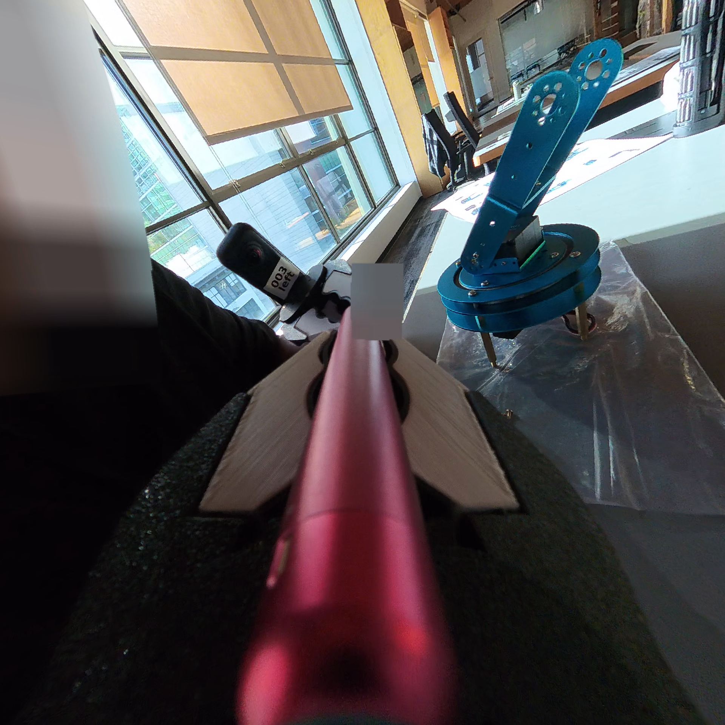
How far is the screwdriver seen at (x=353, y=451) from me, looking through this camera? Give it in cm.
Answer:
5.8
Taking the spot at (x=680, y=681) as the reference, how far behind it is the spot at (x=354, y=40) in depth? Give it in cm.
Answer:
364.0
The spot at (x=377, y=440) or the spot at (x=179, y=24): which one is nearer the camera?
Answer:
spot at (x=377, y=440)
the spot at (x=698, y=360) vs the spot at (x=79, y=515), which is further away
Answer:
spot at (x=79, y=515)
From this vantage point, how far off is the spot at (x=699, y=337)? Give it in cm.
Answer:
20.7
